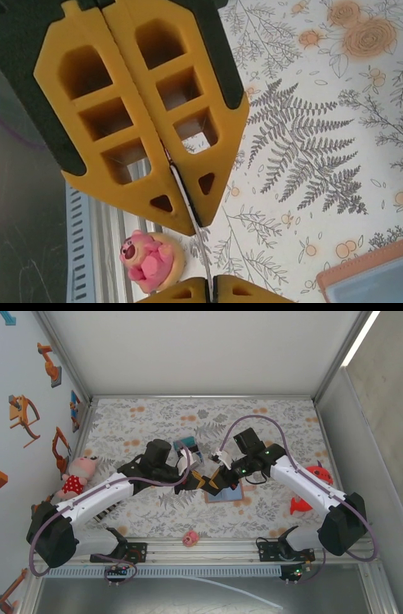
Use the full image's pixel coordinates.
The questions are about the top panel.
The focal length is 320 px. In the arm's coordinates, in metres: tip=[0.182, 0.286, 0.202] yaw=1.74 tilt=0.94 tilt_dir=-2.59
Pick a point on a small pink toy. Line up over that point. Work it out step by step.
Small pink toy: at (149, 258)
Going straight down, the gripper lands at: (322, 301)
Error right in the image: about -0.145 m
Error up in the image: about 0.039 m
Image right, in the arm's axes = (cos(yaw), sin(yaw)) = (cos(1.74), sin(1.74)) = (-0.168, 0.986)
Image up, in the arm's axes = (-sin(yaw), cos(yaw)) = (-0.986, -0.168)
Move = error right * image right + error up * image up = -0.145 * (-0.168, 0.986) + 0.039 * (-0.986, -0.168) = (-0.014, -0.150) m
Target = tip + move = (0.182, 0.286) + (-0.014, -0.150) = (0.168, 0.136) m
Distance to move = sqrt((-0.014)^2 + (-0.150)^2) = 0.151 m
Lined up before the move (within 0.02 m)? 0.151 >= 0.02, so no
